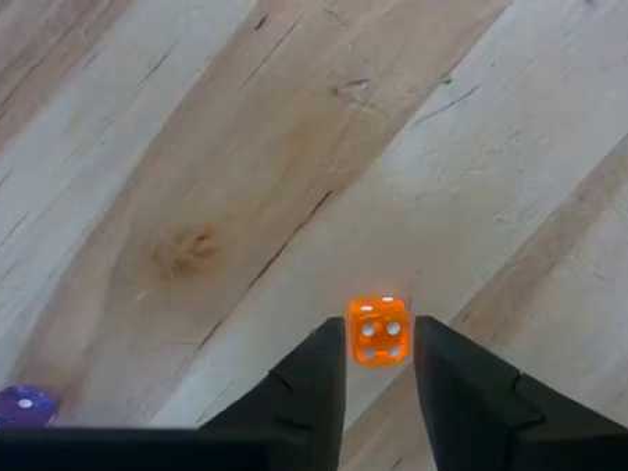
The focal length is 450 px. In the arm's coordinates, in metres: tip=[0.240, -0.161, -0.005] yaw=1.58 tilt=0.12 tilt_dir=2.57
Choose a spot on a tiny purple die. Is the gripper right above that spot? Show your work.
Tiny purple die: at (21, 407)
Going straight down, the gripper lands at: (378, 321)
Offset right in the image ≈ -0.095 m
Offset up in the image ≈ -0.023 m
Image right, in the arm's axes = (cos(yaw), sin(yaw)) = (cos(1.58), sin(1.58)) = (-0.009, 1.000)
Image up, in the arm's axes = (-sin(yaw), cos(yaw)) = (-1.000, -0.009)
Move = offset right × image right + offset up × image up = -0.095 × (-0.009, 1.000) + (-0.023) × (-1.000, -0.009) = (0.024, -0.095) m
Goal = tip + move = (0.240, -0.161) + (0.024, -0.095) = (0.264, -0.256) m
Length of the move = √(0.024² + (-0.095)²) = 0.098 m
Lined up (within 0.02 m)? 0.098 ≥ 0.02, so no
